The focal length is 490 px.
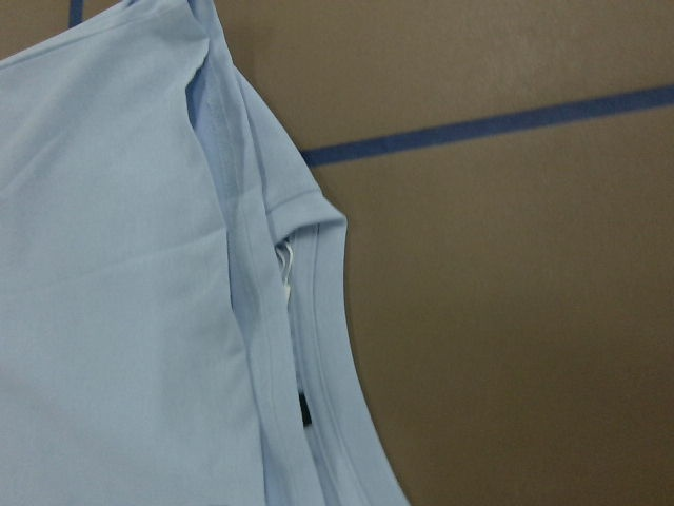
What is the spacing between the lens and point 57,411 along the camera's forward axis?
0.24m

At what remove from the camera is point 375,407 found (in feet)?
0.70

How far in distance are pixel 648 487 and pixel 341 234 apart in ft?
0.52

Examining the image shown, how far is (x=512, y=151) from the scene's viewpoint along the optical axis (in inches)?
8.85

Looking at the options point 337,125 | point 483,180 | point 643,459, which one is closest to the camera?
point 643,459

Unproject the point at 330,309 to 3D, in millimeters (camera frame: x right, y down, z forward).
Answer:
(-4, 27, 226)

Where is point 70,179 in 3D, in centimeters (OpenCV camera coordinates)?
(-15.1, -4.1, 27.5)

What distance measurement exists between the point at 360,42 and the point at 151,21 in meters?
0.13

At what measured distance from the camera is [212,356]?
23.0 cm

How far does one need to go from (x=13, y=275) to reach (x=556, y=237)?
0.28 metres

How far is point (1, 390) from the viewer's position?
253 mm

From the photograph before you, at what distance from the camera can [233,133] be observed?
260 millimetres

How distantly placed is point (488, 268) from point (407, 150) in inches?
2.71

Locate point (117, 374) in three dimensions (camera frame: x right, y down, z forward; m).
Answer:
(-0.109, 0.061, 0.239)

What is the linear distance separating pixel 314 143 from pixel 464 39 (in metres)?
0.09

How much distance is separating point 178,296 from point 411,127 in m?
0.14

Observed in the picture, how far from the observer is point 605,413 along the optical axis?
0.631 ft

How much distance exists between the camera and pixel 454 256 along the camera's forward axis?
22.0 centimetres

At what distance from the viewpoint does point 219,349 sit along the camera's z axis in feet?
0.75

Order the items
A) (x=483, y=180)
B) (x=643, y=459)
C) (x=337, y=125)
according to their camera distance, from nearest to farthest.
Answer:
1. (x=643, y=459)
2. (x=483, y=180)
3. (x=337, y=125)

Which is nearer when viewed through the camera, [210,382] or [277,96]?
[210,382]

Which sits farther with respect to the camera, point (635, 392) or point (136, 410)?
point (136, 410)

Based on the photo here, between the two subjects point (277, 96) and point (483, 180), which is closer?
point (483, 180)
